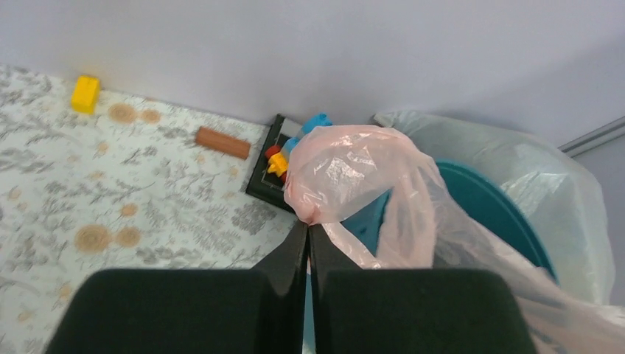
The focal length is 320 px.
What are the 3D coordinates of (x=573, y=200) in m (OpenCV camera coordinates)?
(0.367, 0.028, 0.442)

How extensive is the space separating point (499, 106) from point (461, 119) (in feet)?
0.221

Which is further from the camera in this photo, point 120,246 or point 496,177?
point 496,177

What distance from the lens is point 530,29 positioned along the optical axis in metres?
0.435

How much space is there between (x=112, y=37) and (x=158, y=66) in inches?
2.60

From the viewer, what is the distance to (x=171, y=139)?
514mm

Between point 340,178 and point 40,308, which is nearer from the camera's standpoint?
point 340,178

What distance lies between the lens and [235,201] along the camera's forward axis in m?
0.517

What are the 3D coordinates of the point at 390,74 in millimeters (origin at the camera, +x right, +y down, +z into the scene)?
(121, -168, 502)

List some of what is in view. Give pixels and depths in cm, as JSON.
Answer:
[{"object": "brown stick", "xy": [222, 142], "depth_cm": 53.7}, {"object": "yellow block", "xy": [84, 94], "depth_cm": 46.5}, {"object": "pink bag", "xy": [346, 166], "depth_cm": 15.0}]

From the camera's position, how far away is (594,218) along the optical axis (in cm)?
45.3

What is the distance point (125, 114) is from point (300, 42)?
0.301m

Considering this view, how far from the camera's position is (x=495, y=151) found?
499 mm

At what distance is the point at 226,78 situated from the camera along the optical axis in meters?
0.495

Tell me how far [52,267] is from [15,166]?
146 millimetres

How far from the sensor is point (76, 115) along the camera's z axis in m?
0.467

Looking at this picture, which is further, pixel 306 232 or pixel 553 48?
pixel 553 48

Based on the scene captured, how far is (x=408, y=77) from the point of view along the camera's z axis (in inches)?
20.11
